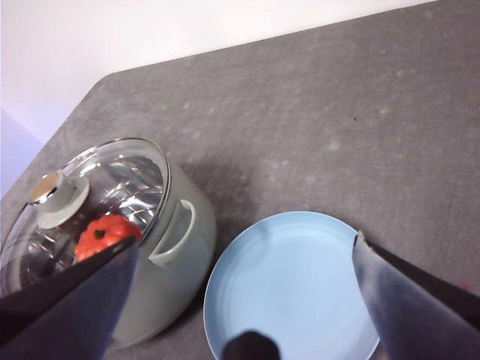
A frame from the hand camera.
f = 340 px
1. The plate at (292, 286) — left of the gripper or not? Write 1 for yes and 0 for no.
0
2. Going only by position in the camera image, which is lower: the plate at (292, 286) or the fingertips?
The plate at (292, 286).
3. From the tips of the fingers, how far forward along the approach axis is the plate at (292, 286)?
19.9 cm.
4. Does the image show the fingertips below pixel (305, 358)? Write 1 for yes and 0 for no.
0.
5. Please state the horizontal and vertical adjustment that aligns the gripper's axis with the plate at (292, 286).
Right by 5.4 cm, down by 18.0 cm.
